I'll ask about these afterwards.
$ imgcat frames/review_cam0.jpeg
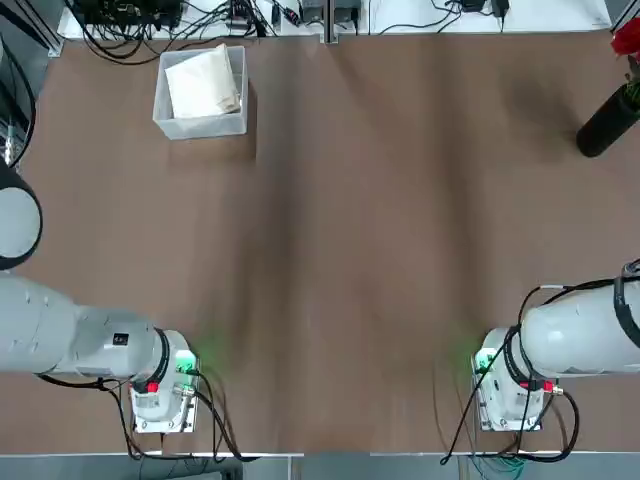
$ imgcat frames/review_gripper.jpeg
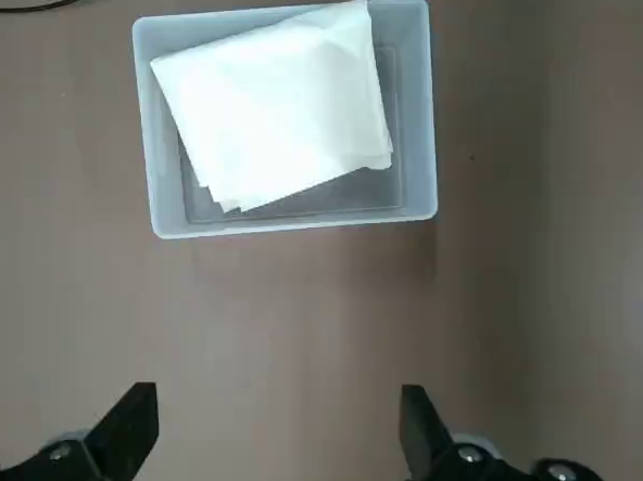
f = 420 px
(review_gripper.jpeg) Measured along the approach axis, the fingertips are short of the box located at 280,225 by 35.0 cm.
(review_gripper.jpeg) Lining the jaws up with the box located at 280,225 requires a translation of 2.5 cm to the left and 4.3 cm up.
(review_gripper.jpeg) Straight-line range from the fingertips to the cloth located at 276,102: 39.2 cm.
